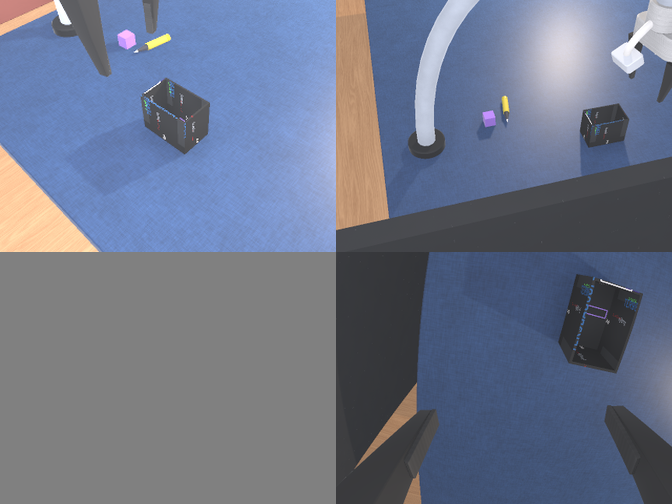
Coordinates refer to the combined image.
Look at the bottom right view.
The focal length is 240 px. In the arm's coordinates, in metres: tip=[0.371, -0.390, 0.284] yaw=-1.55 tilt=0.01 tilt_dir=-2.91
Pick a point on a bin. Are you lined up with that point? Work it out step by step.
Bin: pixel (600, 323)
Going straight down, the gripper lands at: (519, 316)
Offset right in the picture ≈ 0.108 m
Offset up in the picture ≈ -0.008 m
Picture right, in the arm's axes = (cos(yaw), sin(yaw)) = (cos(-1.55), sin(-1.55)) = (0.021, -1.000)
Picture up, in the arm's axes = (-sin(yaw), cos(yaw)) = (1.000, 0.021)
Move = offset right × picture right + offset up × picture up = 0.108 × (0.021, -1.000) + (-0.008) × (1.000, 0.021) = (-0.006, -0.108) m
Target = tip + move = (0.371, -0.390) + (-0.006, -0.108) = (0.365, -0.498) m
Distance to move = √((-0.006)² + (-0.108)²) = 0.108 m
Lined up (within 0.02 m)? 0.108 ≥ 0.02, so no
